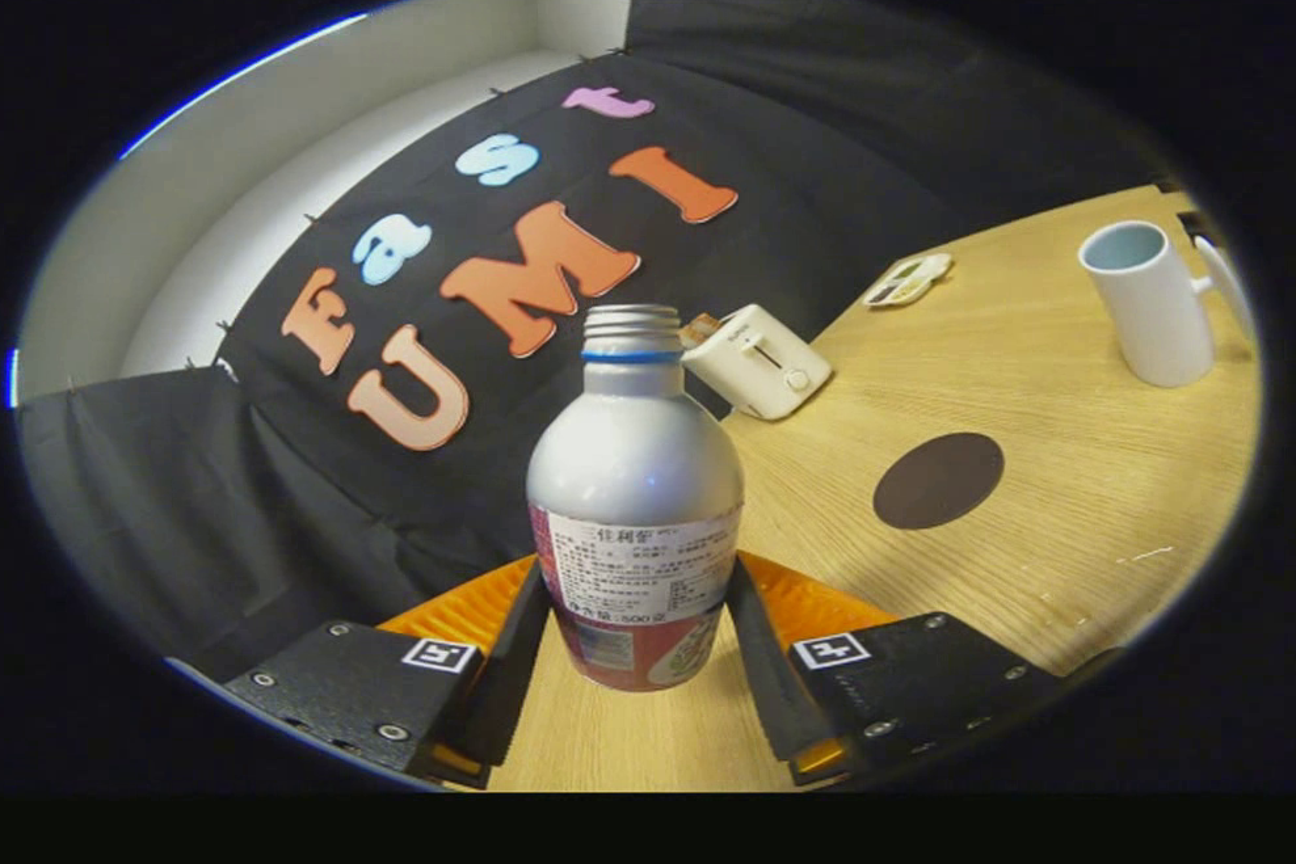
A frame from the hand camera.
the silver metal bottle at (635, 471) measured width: 6 cm
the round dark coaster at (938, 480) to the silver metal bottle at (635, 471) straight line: 26 cm
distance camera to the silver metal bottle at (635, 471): 10 cm
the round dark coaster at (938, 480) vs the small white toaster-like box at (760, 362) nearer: The round dark coaster
